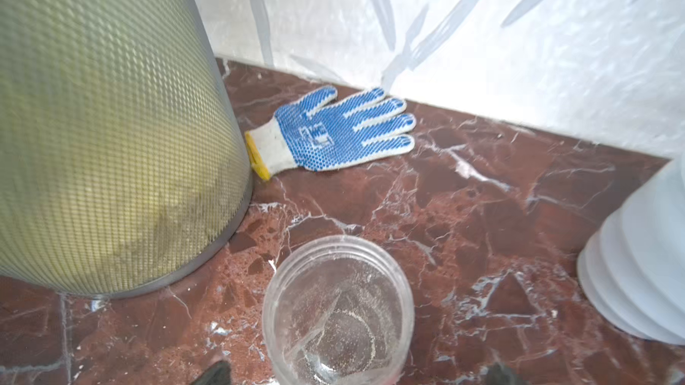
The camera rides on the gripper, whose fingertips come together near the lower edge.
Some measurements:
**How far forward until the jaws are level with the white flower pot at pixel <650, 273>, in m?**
0.082 m.

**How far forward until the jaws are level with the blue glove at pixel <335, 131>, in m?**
0.285 m.

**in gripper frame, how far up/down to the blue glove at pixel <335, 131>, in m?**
Up 0.043 m.

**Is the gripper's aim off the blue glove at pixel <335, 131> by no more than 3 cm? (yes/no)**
No.

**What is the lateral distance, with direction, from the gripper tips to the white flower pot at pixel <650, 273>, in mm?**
Right 200 mm.

